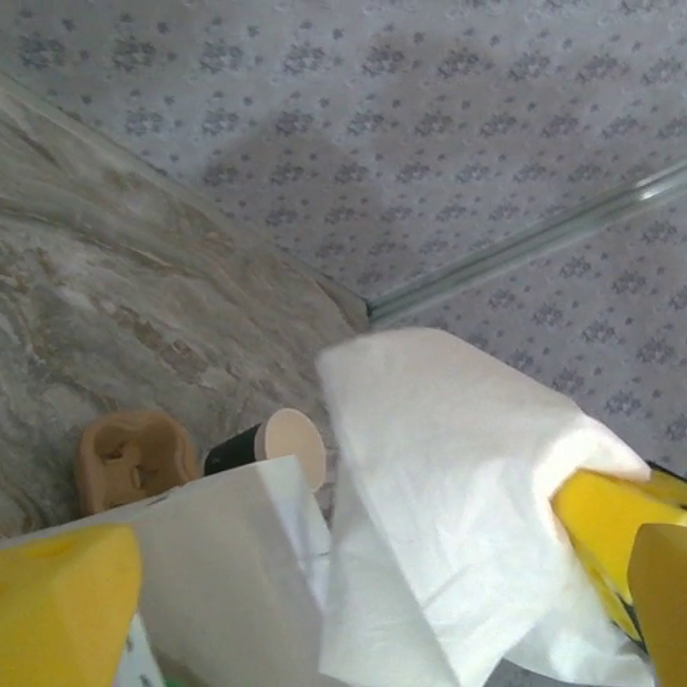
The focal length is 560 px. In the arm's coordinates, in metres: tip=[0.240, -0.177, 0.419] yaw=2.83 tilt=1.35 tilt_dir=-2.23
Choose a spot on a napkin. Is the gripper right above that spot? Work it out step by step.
Napkin: pixel (457, 515)
Going straight down, the gripper lands: left of the picture
Error right in the picture ≈ 0.076 m
Error up in the picture ≈ 0.041 m
Picture right, in the arm's axes = (cos(yaw), sin(yaw)) = (cos(2.83), sin(2.83)) = (-0.952, 0.307)
Picture up, in the arm's axes = (-sin(yaw), cos(yaw)) = (-0.307, -0.952)
Move = error right * picture right + error up * picture up = 0.076 * (-0.952, 0.307) + 0.041 * (-0.307, -0.952) = (-0.085, -0.016) m
Target = tip + move = (0.240, -0.177) + (-0.085, -0.016) = (0.155, -0.193) m
Distance to move = sqrt((-0.085)^2 + (-0.016)^2) = 0.086 m
Lined up (within 0.02 m)? 0.086 >= 0.02, so no
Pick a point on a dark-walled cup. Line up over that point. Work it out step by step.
Dark-walled cup: pixel (262, 445)
Going straight down, the gripper lands: left of the picture
Error right in the picture ≈ 0.234 m
Error up in the picture ≈ 0.235 m
Picture right, in the arm's axes = (cos(yaw), sin(yaw)) = (cos(2.83), sin(2.83)) = (-0.952, 0.307)
Picture up, in the arm's axes = (-sin(yaw), cos(yaw)) = (-0.307, -0.952)
Move = error right * picture right + error up * picture up = 0.234 * (-0.952, 0.307) + 0.235 * (-0.307, -0.952) = (-0.295, -0.152) m
Target = tip + move = (0.240, -0.177) + (-0.295, -0.152) = (-0.055, -0.329) m
Distance to move = sqrt((-0.295)^2 + (-0.152)^2) = 0.332 m
Lined up to begin with (within 0.02 m)? 0.332 >= 0.02, so no
